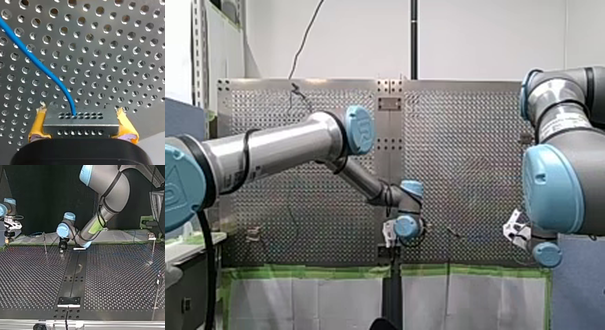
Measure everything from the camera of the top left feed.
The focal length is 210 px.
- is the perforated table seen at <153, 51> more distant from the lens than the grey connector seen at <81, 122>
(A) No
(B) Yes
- B
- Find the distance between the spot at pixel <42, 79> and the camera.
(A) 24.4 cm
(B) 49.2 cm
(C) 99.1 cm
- A
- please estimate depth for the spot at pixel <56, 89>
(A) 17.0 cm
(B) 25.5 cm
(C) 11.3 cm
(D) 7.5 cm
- B
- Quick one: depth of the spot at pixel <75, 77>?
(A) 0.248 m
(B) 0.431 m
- A
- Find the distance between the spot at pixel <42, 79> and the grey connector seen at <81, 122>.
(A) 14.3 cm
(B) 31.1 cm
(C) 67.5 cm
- A
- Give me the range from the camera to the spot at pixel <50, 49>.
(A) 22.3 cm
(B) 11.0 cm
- A
